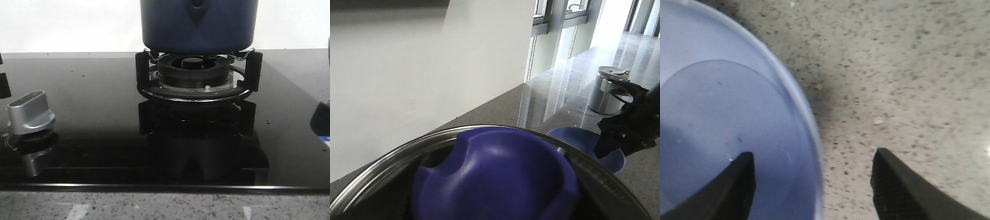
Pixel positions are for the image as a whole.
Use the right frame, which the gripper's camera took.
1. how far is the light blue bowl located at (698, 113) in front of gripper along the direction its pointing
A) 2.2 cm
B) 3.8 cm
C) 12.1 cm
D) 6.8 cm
D
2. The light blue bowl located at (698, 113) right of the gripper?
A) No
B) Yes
A
